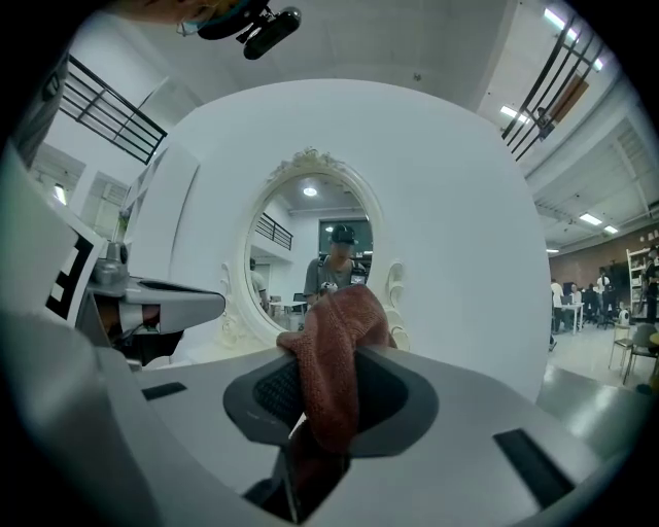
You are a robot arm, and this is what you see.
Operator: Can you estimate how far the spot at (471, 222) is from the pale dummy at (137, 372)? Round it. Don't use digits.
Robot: No pale dummy visible
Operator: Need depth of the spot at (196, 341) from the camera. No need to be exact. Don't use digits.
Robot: Five hundred forty-three millimetres
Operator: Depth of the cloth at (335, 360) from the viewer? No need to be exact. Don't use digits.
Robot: Eighty-seven millimetres
